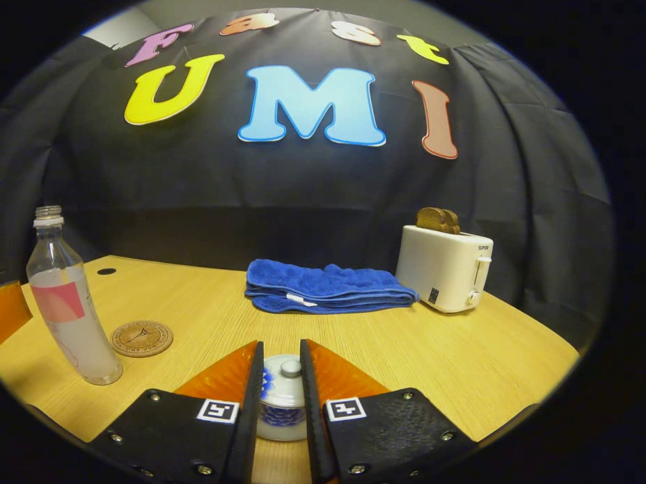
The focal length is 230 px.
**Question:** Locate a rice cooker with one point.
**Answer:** I can't tell, because I don't see any rice cooker.

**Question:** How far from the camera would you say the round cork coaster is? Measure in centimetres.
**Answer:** The depth at the round cork coaster is 18.3 cm.

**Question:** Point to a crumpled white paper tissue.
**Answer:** I don't see a crumpled white paper tissue.

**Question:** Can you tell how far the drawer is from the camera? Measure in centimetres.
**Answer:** I can't tell, because I don't see any drawer.

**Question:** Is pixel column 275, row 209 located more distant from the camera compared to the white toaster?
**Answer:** Yes

